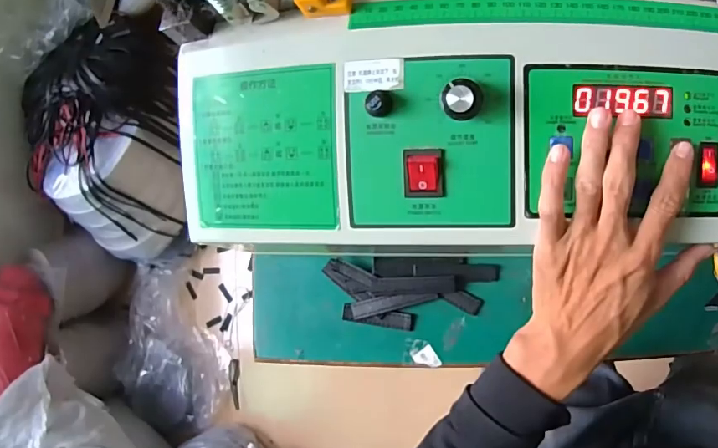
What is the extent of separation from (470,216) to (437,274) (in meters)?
0.133

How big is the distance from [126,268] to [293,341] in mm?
978

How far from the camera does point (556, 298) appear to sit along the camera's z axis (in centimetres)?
30.3

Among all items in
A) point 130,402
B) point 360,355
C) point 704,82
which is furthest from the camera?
point 130,402

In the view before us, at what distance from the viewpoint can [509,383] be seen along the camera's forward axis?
1.044ft

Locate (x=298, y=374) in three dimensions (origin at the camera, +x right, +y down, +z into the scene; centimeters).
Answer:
(-18.9, 42.7, 144.6)

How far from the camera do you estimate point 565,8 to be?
28.2 cm

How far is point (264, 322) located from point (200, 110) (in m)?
0.224

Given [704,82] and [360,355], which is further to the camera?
[360,355]

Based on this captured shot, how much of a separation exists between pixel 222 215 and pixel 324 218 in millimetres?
83

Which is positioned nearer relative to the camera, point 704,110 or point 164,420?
point 704,110

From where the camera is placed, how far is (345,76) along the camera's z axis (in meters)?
0.328

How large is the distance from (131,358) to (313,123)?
1.114m

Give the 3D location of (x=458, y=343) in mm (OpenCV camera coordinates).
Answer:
(87, 108, 450)

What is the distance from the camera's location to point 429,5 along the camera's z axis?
0.308 m

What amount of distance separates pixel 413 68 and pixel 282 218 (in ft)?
0.454

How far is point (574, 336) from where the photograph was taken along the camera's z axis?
29.6cm

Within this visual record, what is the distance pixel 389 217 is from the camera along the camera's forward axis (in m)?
0.341

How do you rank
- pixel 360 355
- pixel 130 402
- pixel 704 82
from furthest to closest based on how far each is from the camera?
pixel 130 402
pixel 360 355
pixel 704 82

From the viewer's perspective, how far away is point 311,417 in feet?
4.284

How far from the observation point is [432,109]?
0.317m

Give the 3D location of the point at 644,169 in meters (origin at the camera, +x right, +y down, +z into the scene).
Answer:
(0.175, -0.035, 0.283)
